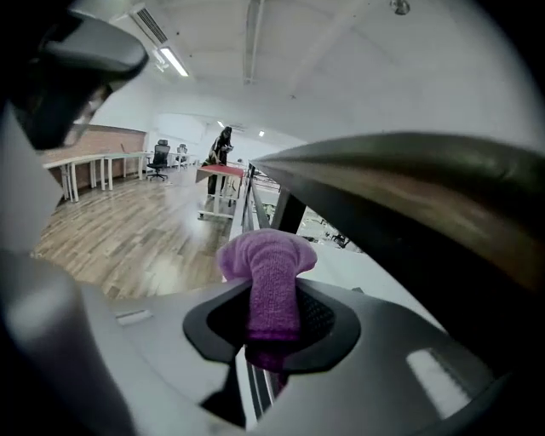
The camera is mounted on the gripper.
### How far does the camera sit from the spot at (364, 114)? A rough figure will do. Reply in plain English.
From the viewpoint of this photo, the spot at (364, 114) is 9 feet away.

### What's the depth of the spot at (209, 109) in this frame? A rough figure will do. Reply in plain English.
Seen from the camera, the spot at (209, 109) lies at a depth of 10 feet.

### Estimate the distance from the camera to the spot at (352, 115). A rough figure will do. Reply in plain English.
From the lens, the spot at (352, 115) is about 10 feet away.

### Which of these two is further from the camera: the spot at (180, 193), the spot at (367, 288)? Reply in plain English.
Of the two, the spot at (180, 193) and the spot at (367, 288), the farther is the spot at (180, 193).

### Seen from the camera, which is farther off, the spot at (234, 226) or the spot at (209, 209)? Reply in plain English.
Between the spot at (234, 226) and the spot at (209, 209), the more distant from the lens is the spot at (209, 209).

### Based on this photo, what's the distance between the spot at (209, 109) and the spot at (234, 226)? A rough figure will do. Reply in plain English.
The Euclidean distance from the spot at (209, 109) to the spot at (234, 226) measures 13 feet.

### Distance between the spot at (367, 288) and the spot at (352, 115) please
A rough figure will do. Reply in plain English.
A string stretched from the spot at (367, 288) to the spot at (352, 115) would measure 15 feet.

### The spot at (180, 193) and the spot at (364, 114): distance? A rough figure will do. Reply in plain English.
The segment joining the spot at (180, 193) and the spot at (364, 114) has a length of 18 feet.

